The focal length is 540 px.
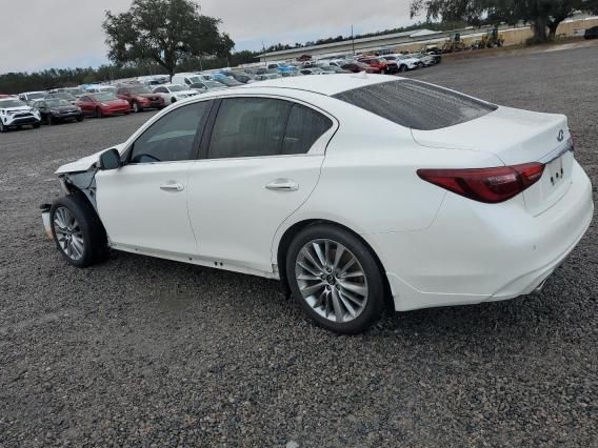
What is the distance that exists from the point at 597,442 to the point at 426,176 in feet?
4.89

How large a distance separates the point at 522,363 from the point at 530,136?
131 centimetres

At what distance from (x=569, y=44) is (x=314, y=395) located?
54.6m

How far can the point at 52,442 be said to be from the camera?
2.90 m

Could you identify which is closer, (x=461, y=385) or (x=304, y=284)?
(x=461, y=385)

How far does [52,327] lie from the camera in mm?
4195

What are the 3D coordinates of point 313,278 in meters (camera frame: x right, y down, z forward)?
(0.09, 0.35, 3.54)

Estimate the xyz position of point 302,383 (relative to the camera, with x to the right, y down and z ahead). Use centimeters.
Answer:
(2, 92, 314)

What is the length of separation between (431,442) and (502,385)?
59 cm

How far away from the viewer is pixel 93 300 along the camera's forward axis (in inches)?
181

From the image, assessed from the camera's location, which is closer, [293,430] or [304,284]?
[293,430]

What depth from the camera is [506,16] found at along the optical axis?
53.4m

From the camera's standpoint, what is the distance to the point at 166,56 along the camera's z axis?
62.9 m

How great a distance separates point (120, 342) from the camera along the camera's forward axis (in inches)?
152

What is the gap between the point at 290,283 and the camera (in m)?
3.67

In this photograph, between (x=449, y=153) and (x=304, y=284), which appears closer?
(x=449, y=153)

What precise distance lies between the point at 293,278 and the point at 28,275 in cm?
313

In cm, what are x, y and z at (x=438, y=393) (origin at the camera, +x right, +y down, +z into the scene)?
(75, 91, 291)

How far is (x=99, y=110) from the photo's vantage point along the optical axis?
30.5m

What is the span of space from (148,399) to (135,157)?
7.19ft

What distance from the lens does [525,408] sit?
270 centimetres
